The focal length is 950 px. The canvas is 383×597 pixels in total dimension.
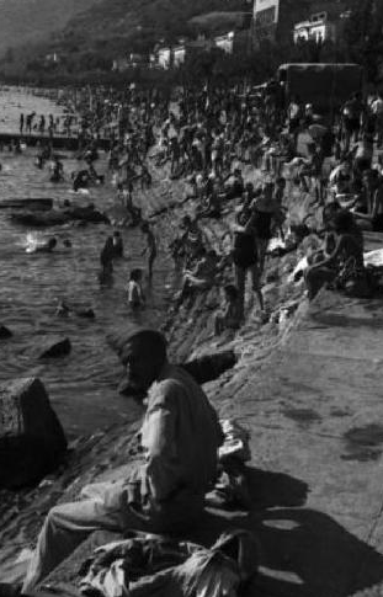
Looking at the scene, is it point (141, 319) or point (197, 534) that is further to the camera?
point (141, 319)

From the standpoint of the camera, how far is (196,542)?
534cm

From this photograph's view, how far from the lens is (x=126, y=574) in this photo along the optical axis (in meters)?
4.72

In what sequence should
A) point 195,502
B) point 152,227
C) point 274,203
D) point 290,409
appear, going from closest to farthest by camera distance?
1. point 195,502
2. point 290,409
3. point 274,203
4. point 152,227

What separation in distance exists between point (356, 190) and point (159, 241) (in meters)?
11.6

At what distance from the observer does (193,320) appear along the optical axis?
1716cm

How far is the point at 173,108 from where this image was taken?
6933cm

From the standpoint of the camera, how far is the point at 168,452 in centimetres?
508

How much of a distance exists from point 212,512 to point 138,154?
134 feet

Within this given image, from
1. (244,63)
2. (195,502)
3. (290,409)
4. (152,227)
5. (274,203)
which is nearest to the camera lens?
(195,502)

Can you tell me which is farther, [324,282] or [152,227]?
[152,227]

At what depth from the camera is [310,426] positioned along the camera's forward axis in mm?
7277

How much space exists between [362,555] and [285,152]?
67.8 ft

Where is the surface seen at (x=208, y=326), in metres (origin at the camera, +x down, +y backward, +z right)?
(0.47, -15.72, 0.28)

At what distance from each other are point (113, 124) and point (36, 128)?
978cm

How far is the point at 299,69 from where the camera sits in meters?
28.7

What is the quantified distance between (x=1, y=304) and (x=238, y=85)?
46.2 metres

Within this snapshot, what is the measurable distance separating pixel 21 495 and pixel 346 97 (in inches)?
876

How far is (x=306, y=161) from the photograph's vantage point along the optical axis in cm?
2271

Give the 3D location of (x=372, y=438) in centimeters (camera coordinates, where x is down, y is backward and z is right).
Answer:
(103, -703, 133)

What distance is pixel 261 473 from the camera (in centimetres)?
638

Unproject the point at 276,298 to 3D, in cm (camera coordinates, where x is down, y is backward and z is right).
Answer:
(0, -1501, 134)

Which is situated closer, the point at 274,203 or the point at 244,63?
the point at 274,203
